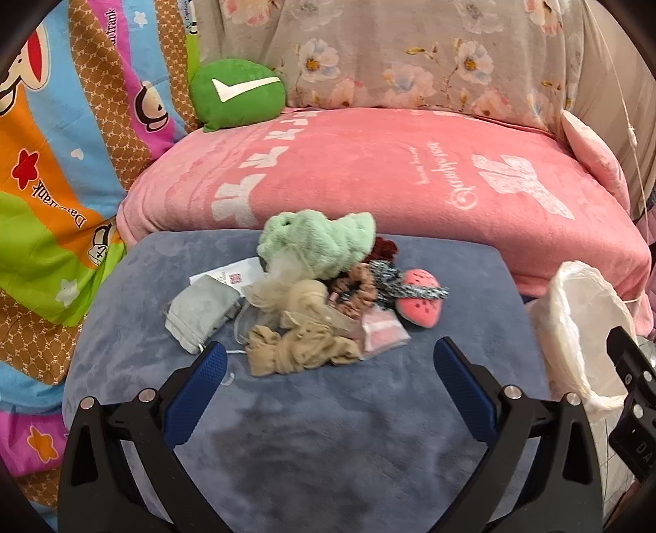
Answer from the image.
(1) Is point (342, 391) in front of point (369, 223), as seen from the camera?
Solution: Yes
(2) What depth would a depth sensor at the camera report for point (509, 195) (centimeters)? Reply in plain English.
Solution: Depth: 36.6 centimeters.
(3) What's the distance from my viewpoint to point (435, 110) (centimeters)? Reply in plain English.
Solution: Its depth is about 78.3 centimeters.
